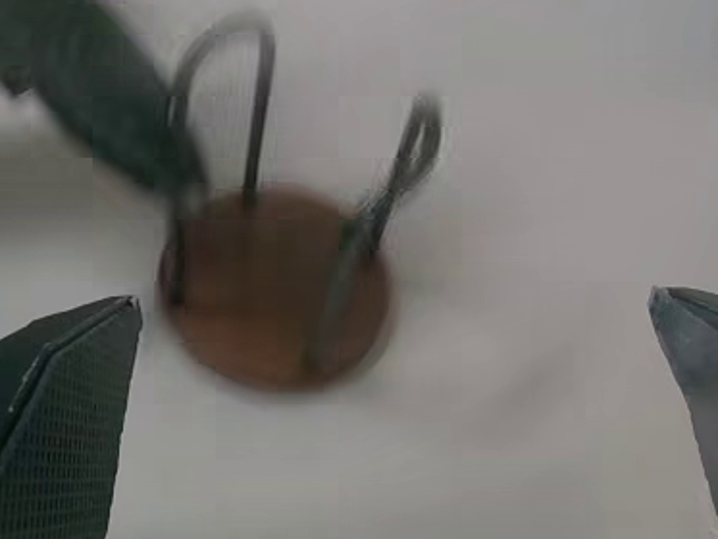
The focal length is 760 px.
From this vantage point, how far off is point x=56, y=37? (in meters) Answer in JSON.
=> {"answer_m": 0.222}
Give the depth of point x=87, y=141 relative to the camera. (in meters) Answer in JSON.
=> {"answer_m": 0.233}
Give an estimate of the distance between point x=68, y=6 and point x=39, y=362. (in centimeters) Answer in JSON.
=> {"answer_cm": 18.3}
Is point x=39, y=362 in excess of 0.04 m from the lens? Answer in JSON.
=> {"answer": true}
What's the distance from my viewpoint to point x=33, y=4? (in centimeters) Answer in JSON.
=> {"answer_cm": 21.7}
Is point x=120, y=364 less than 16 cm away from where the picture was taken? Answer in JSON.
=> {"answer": true}
